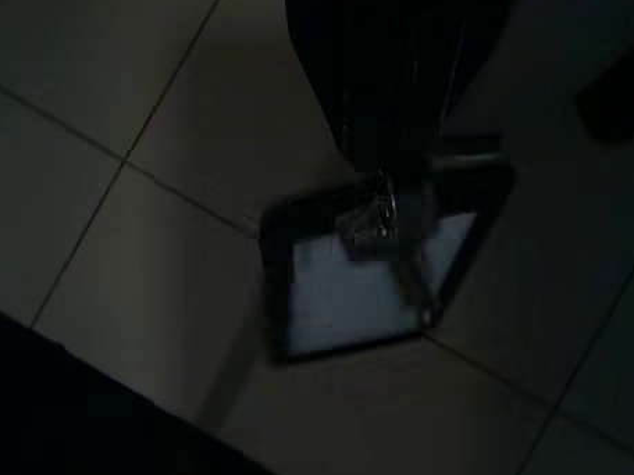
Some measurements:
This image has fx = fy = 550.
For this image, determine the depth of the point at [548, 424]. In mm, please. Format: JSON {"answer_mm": 662}
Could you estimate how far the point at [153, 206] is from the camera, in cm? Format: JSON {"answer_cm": 70.8}
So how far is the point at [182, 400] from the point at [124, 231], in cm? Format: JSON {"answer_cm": 22.7}
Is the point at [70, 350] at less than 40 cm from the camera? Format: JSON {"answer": false}
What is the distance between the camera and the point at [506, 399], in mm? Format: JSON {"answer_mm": 665}
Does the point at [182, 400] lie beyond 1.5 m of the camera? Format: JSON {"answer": false}
